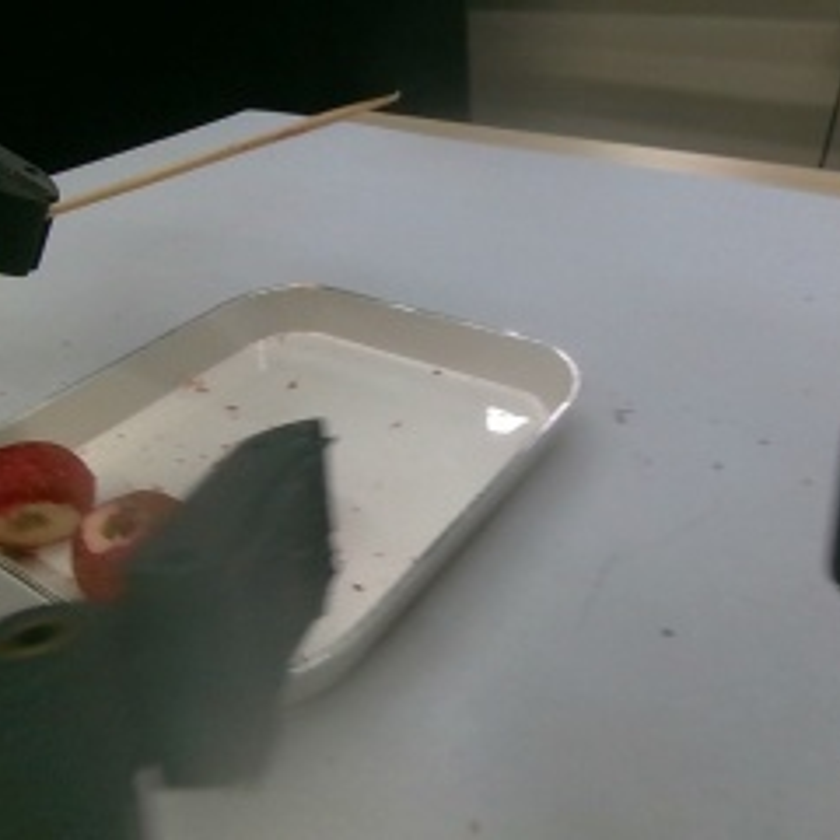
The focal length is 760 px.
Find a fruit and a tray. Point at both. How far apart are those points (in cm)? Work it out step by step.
Fruit: pixel (33, 484), depth ≈ 19.5 cm
Tray: pixel (439, 393), depth ≈ 26.1 cm
Difference in the image plane ≈ 10.1 cm
Depth difference = 26.1 - 19.5 = 6.6 cm
Total distance = √(difference in the image plane² + depth difference²) = √(10.1² + 6.6²) = 12.1 cm
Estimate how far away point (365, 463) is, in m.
0.232
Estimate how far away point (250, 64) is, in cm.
105.4
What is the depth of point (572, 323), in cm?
30.1
